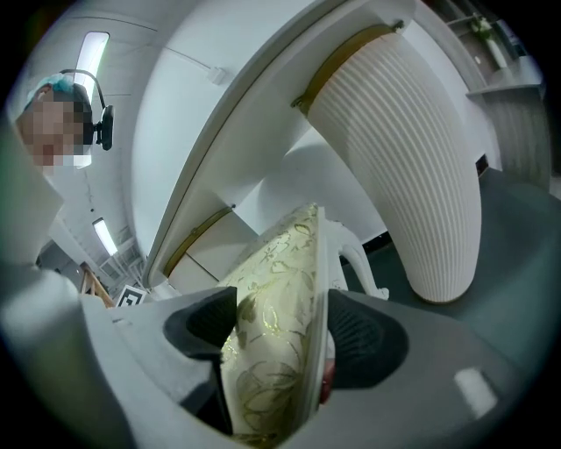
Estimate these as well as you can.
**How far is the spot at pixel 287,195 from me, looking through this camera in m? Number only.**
0.650

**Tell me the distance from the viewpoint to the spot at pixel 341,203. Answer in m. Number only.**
0.548

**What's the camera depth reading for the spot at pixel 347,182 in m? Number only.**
0.491

